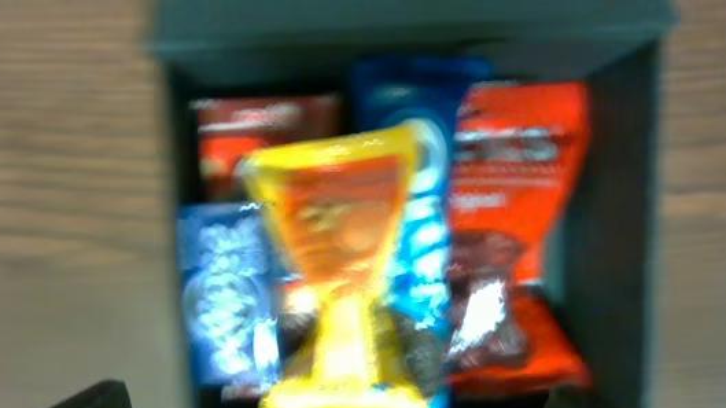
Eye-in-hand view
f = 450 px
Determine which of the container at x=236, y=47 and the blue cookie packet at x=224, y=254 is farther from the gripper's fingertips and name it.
The container.

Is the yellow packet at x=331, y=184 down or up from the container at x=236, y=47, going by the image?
Down.

